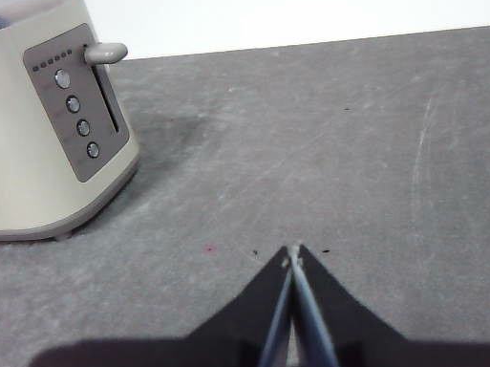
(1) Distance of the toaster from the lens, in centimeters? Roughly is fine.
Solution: 31
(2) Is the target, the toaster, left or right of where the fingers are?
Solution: left
